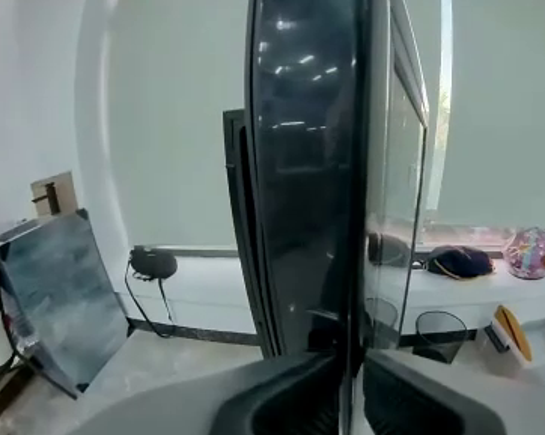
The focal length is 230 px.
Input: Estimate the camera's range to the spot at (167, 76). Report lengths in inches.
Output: Estimated at 41.4in.
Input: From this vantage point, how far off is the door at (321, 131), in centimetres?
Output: About 8.8cm.
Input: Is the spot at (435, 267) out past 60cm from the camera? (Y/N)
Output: Y
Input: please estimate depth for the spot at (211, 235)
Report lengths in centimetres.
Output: Depth: 124.2cm.
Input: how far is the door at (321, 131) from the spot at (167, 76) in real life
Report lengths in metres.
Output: It's about 1.284m.
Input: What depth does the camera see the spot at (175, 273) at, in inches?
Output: 50.4in or so.
